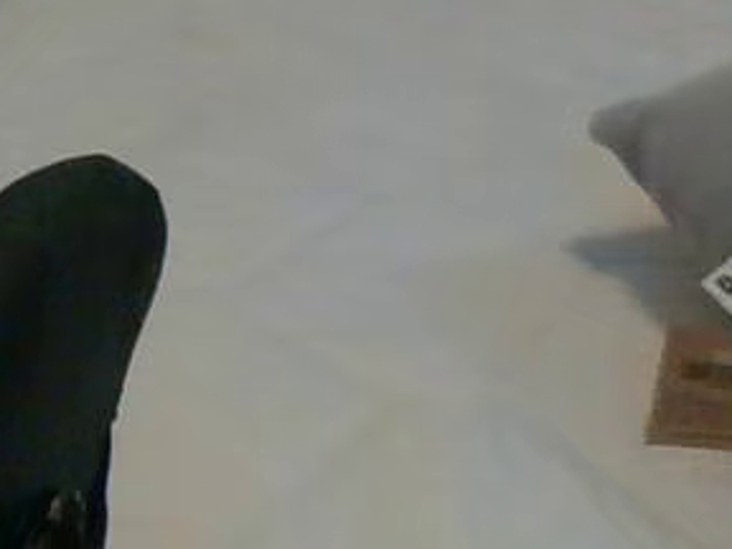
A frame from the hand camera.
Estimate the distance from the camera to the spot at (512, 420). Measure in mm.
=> 357 millimetres.
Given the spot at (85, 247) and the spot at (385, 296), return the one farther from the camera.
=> I'd go with the spot at (385, 296).
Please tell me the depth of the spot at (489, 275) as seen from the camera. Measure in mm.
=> It's about 414 millimetres away.
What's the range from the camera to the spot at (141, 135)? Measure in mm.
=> Somewhere near 507 millimetres.
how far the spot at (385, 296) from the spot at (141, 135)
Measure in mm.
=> About 172 millimetres.
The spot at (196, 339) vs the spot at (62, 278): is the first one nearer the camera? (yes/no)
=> no
